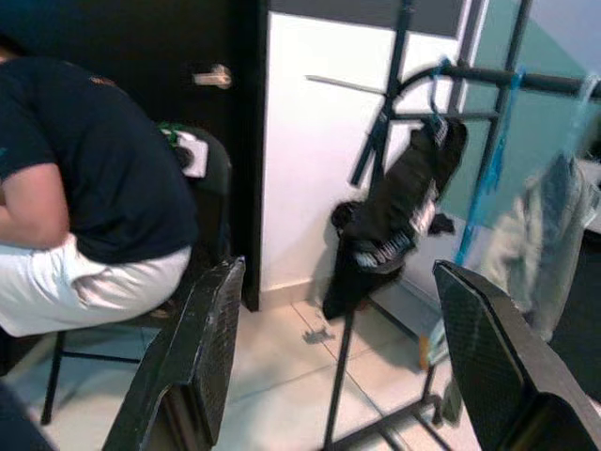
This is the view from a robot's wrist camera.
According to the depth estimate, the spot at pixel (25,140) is 677mm from the camera.
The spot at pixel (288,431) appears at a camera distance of 933mm.
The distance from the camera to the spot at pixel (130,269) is 738mm.
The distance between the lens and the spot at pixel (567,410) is 62mm.
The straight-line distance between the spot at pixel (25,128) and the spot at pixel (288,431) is 864mm.
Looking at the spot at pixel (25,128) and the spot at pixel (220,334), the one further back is the spot at pixel (25,128).
